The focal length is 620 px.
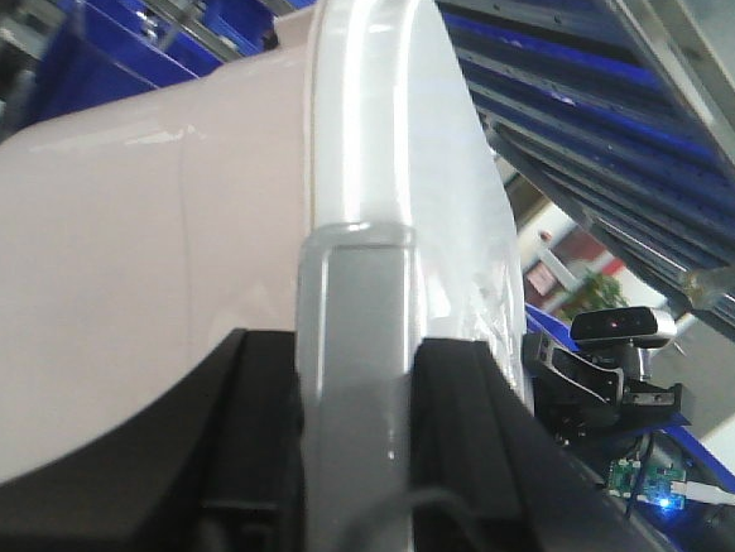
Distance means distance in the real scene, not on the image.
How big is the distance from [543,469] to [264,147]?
12.1 cm

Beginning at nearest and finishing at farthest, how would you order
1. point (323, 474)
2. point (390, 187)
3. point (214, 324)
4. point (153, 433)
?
point (153, 433)
point (323, 474)
point (390, 187)
point (214, 324)

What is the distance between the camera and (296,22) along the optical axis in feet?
0.629

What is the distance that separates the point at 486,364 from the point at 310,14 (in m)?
0.117

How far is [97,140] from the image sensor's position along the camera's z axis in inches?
8.50

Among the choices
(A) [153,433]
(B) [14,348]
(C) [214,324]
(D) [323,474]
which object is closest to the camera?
(A) [153,433]

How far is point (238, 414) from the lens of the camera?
87mm

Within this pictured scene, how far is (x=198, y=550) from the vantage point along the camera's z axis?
6.7cm

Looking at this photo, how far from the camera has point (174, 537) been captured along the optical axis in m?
0.064

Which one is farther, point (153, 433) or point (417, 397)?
point (417, 397)

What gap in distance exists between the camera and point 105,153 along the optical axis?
20.9 centimetres

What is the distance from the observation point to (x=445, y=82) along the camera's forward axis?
0.651ft

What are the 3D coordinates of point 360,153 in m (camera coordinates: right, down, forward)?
(-0.001, -0.024, 0.122)

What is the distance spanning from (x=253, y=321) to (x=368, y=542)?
75 millimetres

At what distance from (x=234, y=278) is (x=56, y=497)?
0.109m

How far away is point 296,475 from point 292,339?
0.94 inches

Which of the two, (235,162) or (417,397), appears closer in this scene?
(417,397)

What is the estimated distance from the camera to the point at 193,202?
18.1cm

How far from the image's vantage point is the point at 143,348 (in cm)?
18.6

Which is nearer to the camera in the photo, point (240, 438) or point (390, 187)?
point (240, 438)

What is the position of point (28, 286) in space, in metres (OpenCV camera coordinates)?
(-0.117, 0.003, 0.212)

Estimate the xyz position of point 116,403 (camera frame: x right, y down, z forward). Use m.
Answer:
(-0.076, 0.038, 0.188)

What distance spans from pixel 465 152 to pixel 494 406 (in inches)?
6.08
